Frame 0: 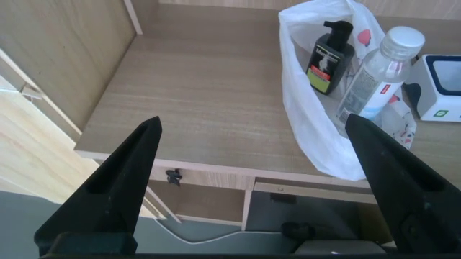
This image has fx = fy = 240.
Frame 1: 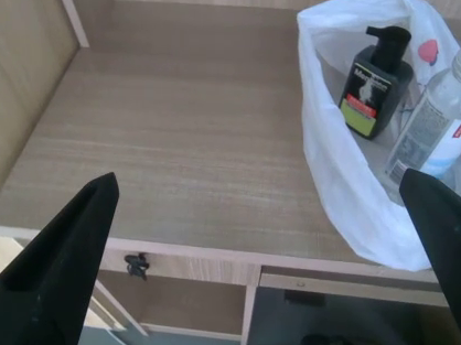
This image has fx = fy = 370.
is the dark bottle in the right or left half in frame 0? Right.
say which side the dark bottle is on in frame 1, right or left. Right.
